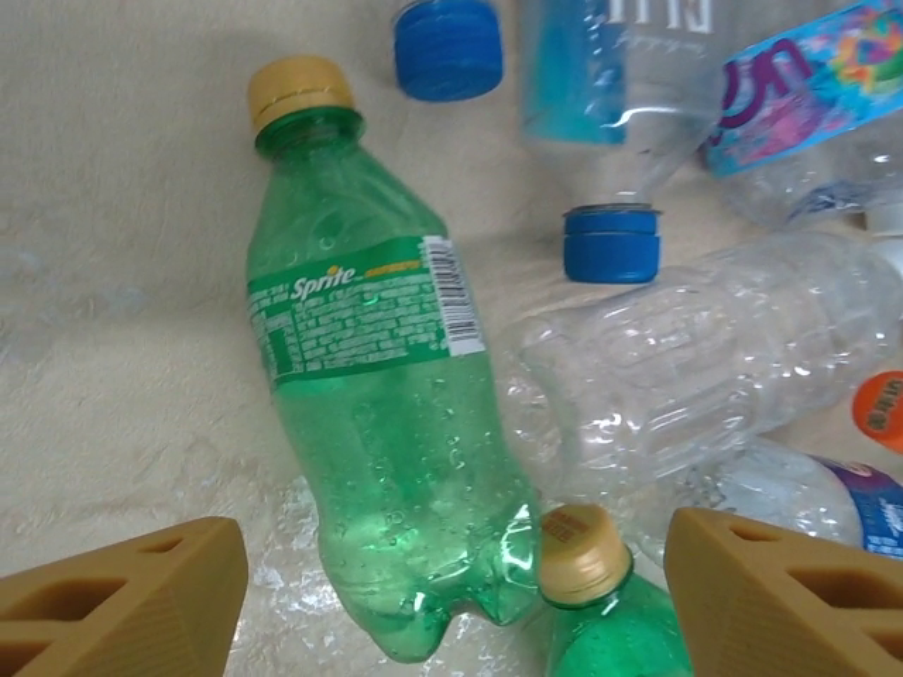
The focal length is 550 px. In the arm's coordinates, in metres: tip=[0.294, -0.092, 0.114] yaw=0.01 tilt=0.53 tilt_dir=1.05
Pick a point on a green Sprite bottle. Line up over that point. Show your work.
Green Sprite bottle: pixel (374, 423)
Spot straight below the gripper: (403, 477)
Error right in the picture ≈ -0.007 m
Error up in the picture ≈ 0.013 m
Picture right, in the arm's axes = (cos(yaw), sin(yaw)) = (cos(0.01), sin(0.01)) = (1.000, 0.010)
Picture up, in the arm's axes = (-sin(yaw), cos(yaw)) = (-0.010, 1.000)
Move = error right * picture right + error up * picture up = -0.007 * (1.000, 0.010) + 0.013 * (-0.010, 1.000) = (-0.007, 0.013) m
Target = tip + move = (0.294, -0.092) + (-0.007, 0.013) = (0.287, -0.079) m
Length of the move = sqrt((-0.007)^2 + 0.013^2) = 0.015 m
Lined up already (within 0.02 m)? 0.015 < 0.02, so yes
